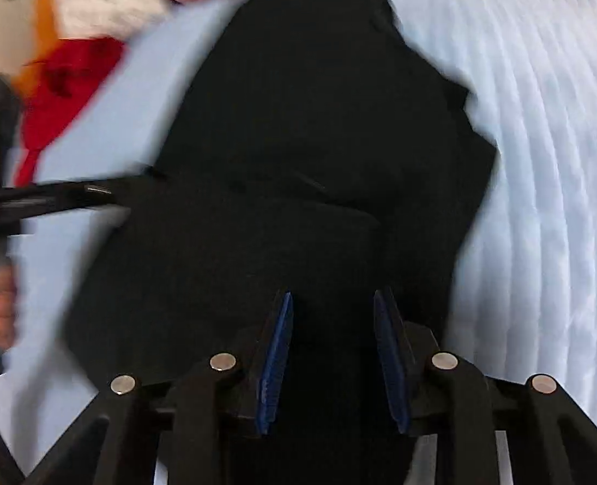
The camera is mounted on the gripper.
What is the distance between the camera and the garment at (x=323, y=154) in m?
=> 0.170 metres
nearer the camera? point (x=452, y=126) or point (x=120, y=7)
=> Point (x=452, y=126)
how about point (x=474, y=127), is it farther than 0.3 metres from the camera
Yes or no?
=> No
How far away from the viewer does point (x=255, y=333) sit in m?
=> 0.095 metres
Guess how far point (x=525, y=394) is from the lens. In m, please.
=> 0.060 metres
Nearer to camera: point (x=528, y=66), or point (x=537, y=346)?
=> Point (x=537, y=346)
